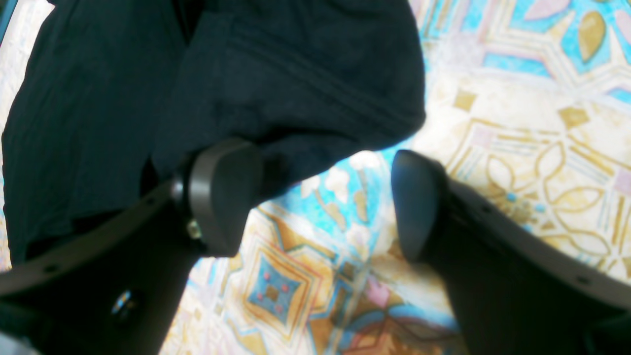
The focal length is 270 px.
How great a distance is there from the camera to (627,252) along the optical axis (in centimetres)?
8.5

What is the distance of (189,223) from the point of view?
3.19 inches

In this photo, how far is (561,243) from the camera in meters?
0.09

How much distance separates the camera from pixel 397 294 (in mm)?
120
